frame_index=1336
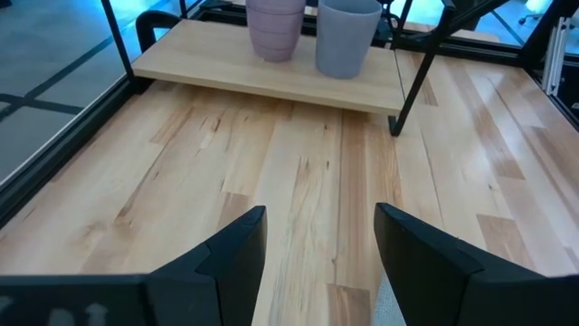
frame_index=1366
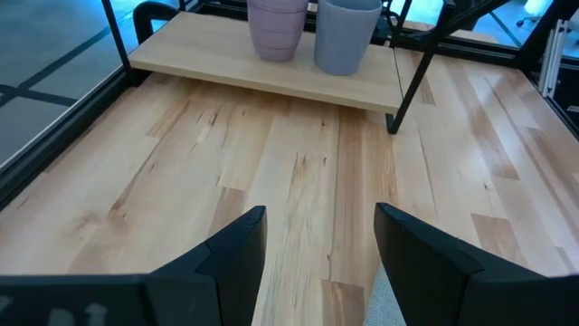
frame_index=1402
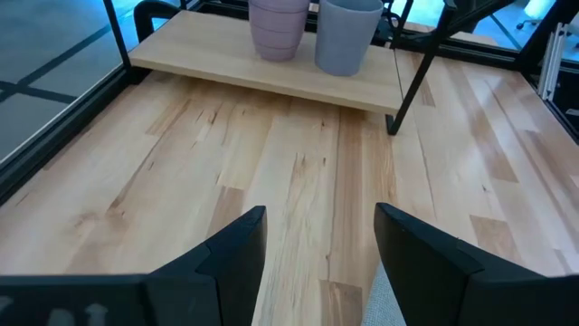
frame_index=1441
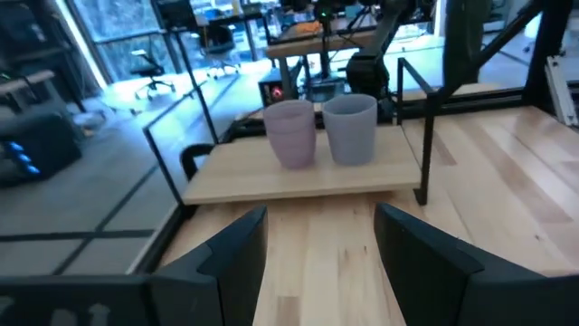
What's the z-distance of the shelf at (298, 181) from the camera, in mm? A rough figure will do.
487 millimeters.
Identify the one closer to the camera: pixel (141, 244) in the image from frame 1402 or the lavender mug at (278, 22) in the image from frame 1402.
Pixel (141, 244) in the image from frame 1402.
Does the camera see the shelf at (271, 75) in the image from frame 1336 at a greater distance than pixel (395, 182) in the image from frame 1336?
Yes.
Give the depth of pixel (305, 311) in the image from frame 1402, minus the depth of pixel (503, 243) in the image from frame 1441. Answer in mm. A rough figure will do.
-118 millimeters.
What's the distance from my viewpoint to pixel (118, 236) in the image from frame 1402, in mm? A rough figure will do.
278 millimeters.
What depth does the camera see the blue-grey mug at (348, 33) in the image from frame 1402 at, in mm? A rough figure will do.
392 millimeters.
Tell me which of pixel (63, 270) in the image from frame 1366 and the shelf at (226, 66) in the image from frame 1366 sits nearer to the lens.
Pixel (63, 270) in the image from frame 1366.
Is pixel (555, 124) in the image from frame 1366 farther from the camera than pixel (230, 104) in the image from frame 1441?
No.
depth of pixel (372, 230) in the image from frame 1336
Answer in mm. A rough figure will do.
320 millimeters.
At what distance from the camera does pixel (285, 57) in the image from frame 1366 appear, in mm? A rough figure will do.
450 millimeters.
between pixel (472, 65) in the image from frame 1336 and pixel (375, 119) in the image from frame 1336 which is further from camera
Pixel (472, 65) in the image from frame 1336.
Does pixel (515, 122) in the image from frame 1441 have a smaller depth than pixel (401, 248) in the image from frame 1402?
No.
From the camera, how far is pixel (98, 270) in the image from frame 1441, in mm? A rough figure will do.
1578 millimeters.
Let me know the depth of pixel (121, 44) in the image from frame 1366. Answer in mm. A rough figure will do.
402 millimeters.
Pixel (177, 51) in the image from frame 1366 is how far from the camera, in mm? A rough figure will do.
443 millimeters.
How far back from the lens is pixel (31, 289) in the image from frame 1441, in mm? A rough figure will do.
35 millimeters.
